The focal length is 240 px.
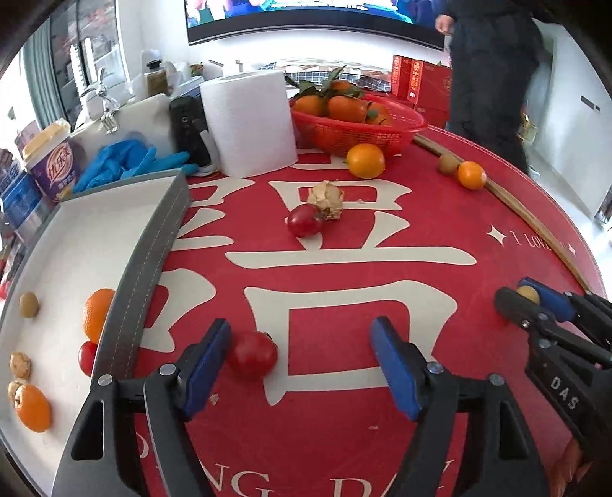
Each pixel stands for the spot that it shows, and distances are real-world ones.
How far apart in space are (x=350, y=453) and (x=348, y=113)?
0.867ft

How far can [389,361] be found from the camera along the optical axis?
0.286 feet

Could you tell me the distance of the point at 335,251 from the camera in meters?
0.155

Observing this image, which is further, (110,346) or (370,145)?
(370,145)

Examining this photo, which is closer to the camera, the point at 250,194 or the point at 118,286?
the point at 118,286

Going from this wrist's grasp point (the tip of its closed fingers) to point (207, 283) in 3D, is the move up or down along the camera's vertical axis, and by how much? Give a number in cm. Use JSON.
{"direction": "up", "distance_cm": 2.0}

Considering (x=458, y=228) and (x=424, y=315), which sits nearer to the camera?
(x=424, y=315)

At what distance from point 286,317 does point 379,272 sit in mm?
65

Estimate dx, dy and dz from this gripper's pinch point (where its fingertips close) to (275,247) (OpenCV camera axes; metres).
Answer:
(-0.017, -0.044, 0.028)

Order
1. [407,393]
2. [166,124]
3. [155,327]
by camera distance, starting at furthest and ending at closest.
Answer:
[166,124] → [155,327] → [407,393]

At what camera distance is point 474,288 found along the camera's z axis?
5.20 inches

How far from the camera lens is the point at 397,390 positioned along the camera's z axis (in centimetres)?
7.4

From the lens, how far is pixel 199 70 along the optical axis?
1187 millimetres

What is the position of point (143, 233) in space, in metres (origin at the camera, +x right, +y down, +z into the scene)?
(-0.098, -0.017, 0.123)

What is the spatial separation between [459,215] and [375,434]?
0.633 ft

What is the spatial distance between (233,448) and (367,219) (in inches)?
6.84

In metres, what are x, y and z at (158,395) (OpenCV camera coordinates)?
(-0.045, 0.043, 0.056)

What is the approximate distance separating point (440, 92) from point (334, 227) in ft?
4.630

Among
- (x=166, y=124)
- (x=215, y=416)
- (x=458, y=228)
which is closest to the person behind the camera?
(x=215, y=416)

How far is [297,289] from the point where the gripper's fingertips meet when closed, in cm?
2.0

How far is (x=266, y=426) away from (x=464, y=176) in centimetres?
27.6

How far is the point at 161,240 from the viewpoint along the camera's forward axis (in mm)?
145

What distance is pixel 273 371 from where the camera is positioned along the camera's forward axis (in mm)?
108

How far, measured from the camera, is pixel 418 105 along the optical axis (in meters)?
0.993

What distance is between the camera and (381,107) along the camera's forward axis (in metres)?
0.246

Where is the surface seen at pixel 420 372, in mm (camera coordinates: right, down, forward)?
(43, 40, 69)

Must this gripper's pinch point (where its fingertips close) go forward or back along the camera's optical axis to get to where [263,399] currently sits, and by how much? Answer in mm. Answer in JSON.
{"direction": "back", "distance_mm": 31}
